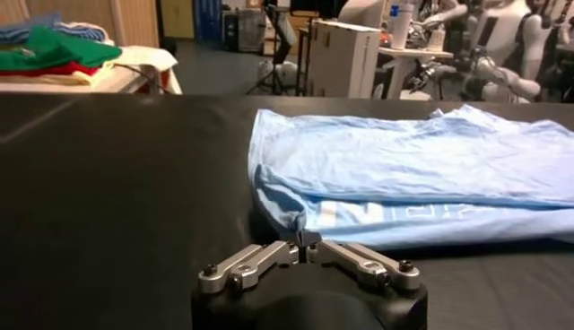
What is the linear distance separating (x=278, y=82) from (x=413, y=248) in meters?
3.447

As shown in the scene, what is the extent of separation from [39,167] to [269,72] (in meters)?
3.610

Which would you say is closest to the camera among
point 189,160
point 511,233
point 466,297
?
point 466,297

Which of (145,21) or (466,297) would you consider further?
(145,21)

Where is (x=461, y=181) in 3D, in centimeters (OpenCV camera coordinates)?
(20.3, 1.9, 34.2)

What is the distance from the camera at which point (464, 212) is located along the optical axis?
0.277 m

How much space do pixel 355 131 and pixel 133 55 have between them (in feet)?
2.483

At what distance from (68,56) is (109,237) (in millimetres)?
529

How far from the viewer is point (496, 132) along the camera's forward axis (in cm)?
49.1

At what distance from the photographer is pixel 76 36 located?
33.61 inches

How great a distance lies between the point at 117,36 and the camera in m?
1.802

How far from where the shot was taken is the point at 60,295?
0.195 m

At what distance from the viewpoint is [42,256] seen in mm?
221

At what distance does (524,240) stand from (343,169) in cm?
18.4

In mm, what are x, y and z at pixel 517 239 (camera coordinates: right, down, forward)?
(207, 67, 262)

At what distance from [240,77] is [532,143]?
379.4 centimetres

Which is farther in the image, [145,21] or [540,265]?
[145,21]

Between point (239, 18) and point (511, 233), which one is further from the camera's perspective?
point (239, 18)

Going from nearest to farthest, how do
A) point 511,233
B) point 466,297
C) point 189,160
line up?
point 466,297
point 511,233
point 189,160

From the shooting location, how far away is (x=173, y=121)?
0.456 meters

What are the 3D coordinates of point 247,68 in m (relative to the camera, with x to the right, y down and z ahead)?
(-0.610, -1.450, 4.402)

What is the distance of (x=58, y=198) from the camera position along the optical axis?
0.280 meters

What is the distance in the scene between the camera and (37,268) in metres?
0.212
